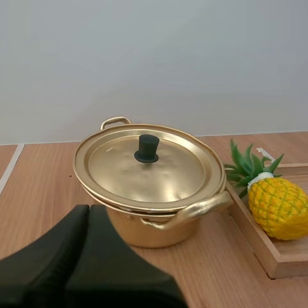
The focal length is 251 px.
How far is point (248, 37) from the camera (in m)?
0.416
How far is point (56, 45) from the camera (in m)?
0.402
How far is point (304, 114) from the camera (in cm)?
50.0
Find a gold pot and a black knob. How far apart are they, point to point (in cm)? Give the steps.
Gold pot: at (145, 234), depth ~ 25.2 cm
Black knob: at (148, 148), depth ~ 27.2 cm
Offset in the image plane ~ 8.8 cm
Depth offset = 27.2 - 25.2 = 2.0 cm
Straight-line distance = sqrt(offset in the image plane**2 + depth offset**2) = sqrt(8.8**2 + 2.0**2) = 9.0 cm
